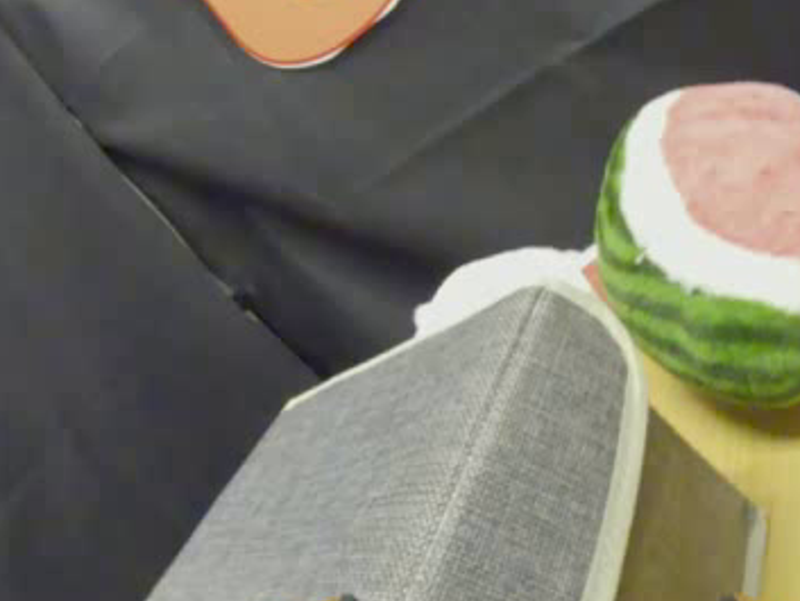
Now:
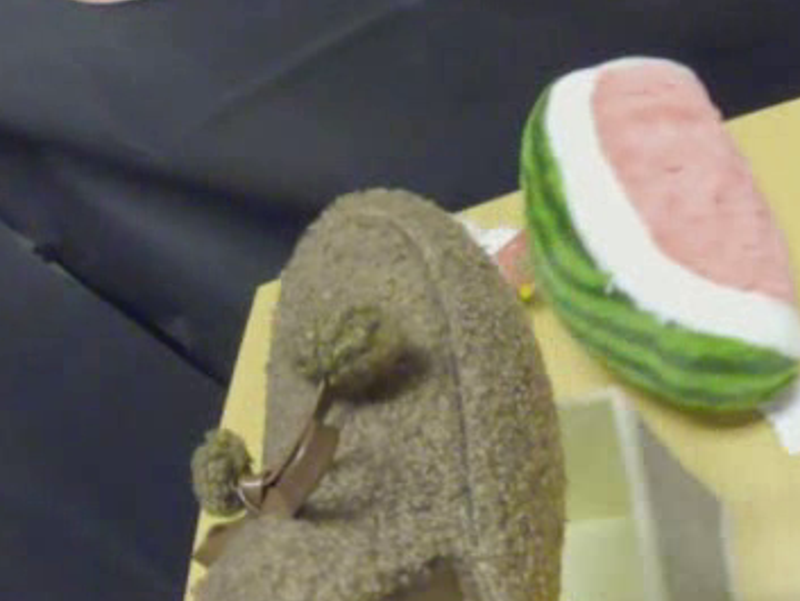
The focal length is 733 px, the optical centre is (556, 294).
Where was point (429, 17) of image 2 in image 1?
[574, 73]
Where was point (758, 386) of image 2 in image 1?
[794, 361]
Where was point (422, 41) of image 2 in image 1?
[571, 98]
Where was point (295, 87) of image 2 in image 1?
[461, 146]
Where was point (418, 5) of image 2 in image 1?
[562, 63]
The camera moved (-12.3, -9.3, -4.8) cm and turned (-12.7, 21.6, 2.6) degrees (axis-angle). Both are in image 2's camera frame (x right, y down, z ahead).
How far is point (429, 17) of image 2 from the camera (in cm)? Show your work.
In image 1: (574, 73)
Lens distortion: too large to triangulate
Depth: about 62.9 cm
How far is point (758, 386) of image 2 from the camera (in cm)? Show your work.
In image 1: (794, 361)
Lens distortion: too large to triangulate
Depth: about 37.2 cm
